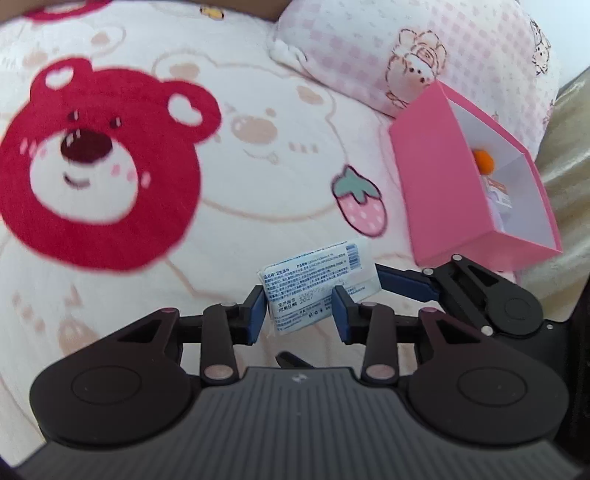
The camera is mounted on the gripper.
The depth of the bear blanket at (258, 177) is 24.9 centimeters.
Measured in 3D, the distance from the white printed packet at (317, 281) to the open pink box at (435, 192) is 19.9 centimeters.
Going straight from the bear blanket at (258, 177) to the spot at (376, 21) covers 27.7 centimeters.
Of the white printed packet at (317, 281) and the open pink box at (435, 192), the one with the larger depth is the open pink box.
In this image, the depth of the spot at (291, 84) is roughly 31.2 centimeters.
